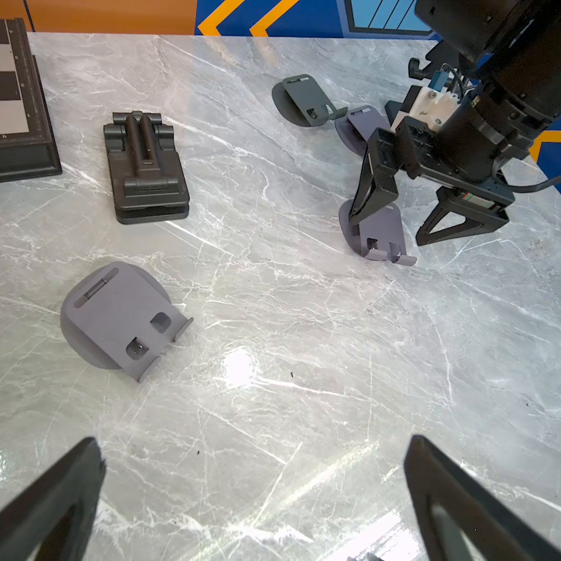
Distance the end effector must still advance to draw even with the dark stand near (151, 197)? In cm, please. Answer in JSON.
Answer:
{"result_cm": 22.7}
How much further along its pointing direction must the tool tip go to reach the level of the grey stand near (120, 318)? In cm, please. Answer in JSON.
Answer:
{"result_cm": 14.0}
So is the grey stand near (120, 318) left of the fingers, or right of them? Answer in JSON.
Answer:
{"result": "left"}
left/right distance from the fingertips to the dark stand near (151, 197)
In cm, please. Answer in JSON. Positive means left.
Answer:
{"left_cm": 9.5}
